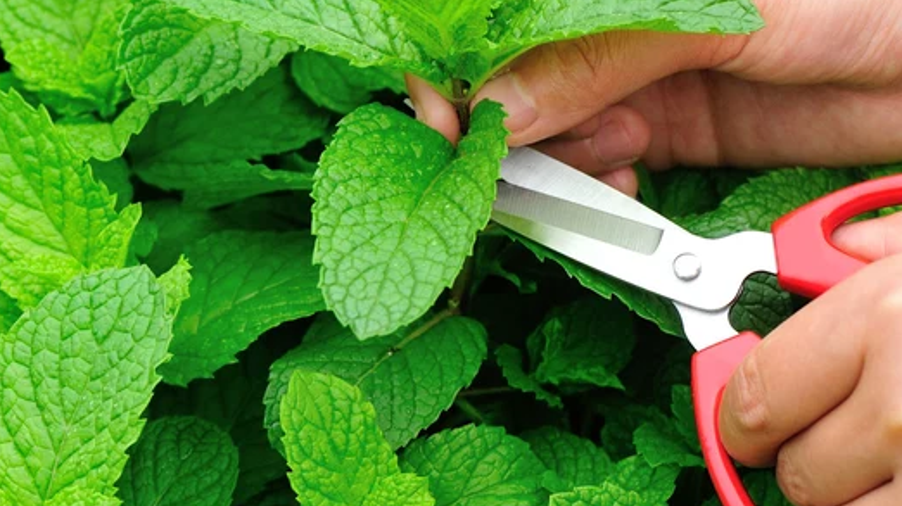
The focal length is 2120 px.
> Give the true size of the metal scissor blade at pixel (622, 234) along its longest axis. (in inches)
The longest side of the metal scissor blade at pixel (622, 234) is approximately 2.7 inches.
